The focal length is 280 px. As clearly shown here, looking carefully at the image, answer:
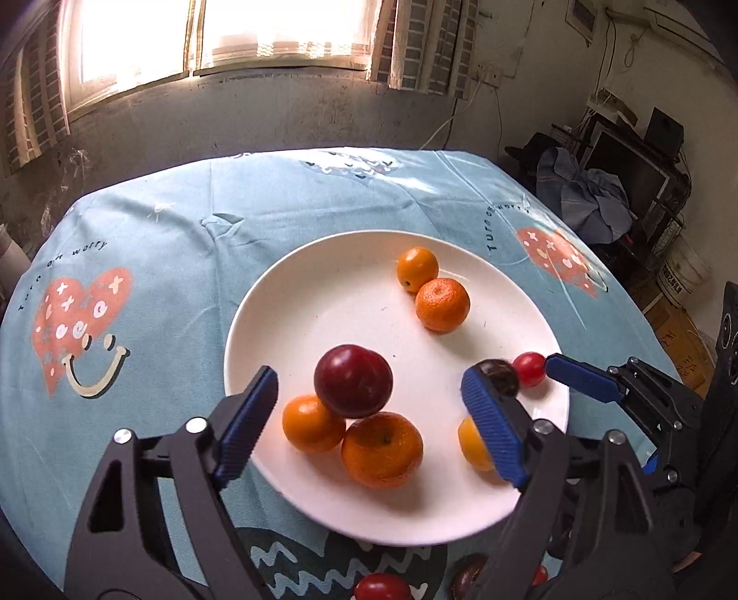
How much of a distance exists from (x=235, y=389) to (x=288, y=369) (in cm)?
4.6

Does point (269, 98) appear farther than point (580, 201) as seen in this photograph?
No

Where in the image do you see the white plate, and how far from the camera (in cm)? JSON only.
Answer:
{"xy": [322, 295], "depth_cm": 23.2}

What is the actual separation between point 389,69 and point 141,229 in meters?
0.763

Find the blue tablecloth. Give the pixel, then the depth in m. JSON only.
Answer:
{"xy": [161, 258], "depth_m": 0.222}

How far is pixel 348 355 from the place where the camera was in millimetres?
128

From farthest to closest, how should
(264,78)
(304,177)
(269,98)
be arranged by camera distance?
(269,98), (264,78), (304,177)

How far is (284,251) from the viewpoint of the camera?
255mm

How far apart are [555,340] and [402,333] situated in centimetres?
13.6

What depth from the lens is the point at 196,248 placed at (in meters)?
0.239

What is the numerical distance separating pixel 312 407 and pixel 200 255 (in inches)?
7.36

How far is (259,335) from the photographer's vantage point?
0.186 meters

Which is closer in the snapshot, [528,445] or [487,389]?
[528,445]

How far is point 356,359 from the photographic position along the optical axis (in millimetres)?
126

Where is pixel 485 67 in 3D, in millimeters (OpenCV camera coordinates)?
(456, -877, 774)

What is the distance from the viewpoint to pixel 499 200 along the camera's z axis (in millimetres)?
398

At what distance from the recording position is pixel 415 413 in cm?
18.1

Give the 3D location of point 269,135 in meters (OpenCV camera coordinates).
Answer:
(-0.324, -0.511, 0.783)

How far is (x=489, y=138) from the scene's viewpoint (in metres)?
1.016
